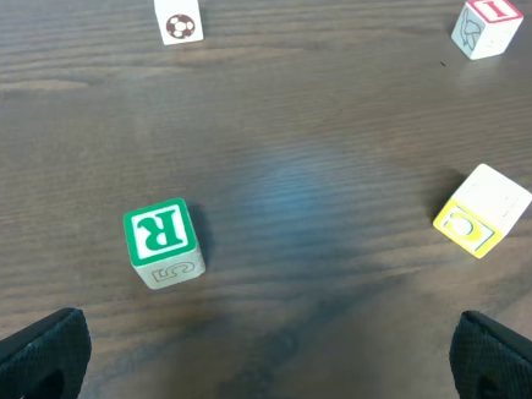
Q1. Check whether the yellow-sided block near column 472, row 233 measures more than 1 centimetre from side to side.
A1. yes

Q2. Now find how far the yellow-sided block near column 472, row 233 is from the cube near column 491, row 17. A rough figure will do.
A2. 17 centimetres

